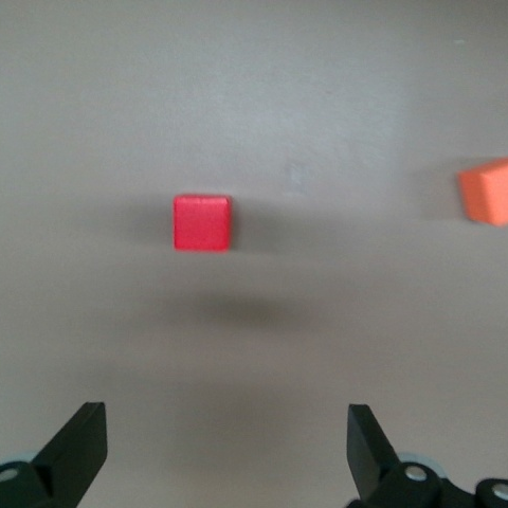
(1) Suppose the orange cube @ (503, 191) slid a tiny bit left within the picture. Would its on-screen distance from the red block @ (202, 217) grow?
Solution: no
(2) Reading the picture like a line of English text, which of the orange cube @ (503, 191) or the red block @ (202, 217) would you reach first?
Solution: the red block
